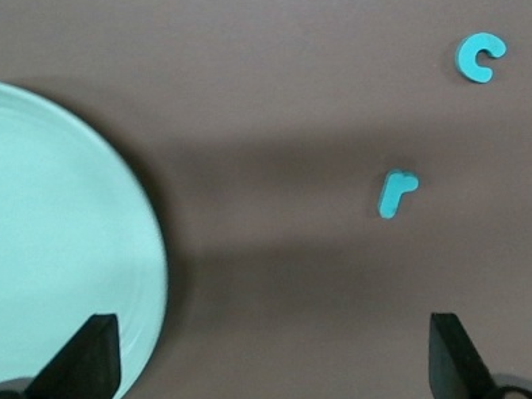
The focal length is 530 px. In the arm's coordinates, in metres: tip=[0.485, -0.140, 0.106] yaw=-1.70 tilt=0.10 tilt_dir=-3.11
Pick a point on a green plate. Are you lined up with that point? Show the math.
Green plate: at (14, 227)
Spot straight below the gripper: (285, 201)
Gap right in the image ≈ -0.144 m
Gap up in the image ≈ -0.010 m
Image right, in the arm's axes = (cos(yaw), sin(yaw)) = (cos(-1.70), sin(-1.70)) = (-0.129, -0.992)
Image up, in the arm's axes = (-sin(yaw), cos(yaw)) = (0.992, -0.129)
Move = gap right × image right + gap up × image up = -0.144 × (-0.129, -0.992) + (-0.010) × (0.992, -0.129) = (0.009, 0.144) m
Target = tip + move = (0.485, -0.140) + (0.009, 0.144) = (0.494, 0.004) m
Length of the move = √(0.009² + 0.144²) = 0.144 m
Lined up (within 0.02 m)? 0.144 ≥ 0.02, so no
